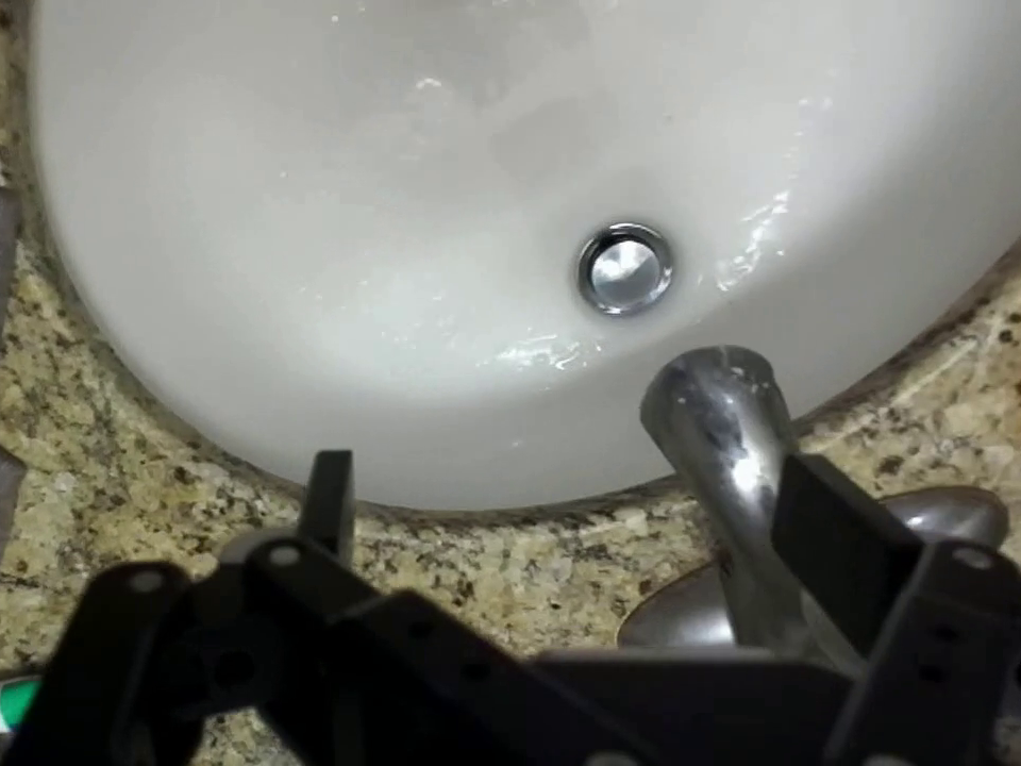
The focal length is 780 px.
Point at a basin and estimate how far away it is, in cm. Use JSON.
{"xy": [341, 168], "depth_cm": 30.5}
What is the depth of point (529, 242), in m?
0.311
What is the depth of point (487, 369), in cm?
33.2
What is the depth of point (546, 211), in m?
0.305
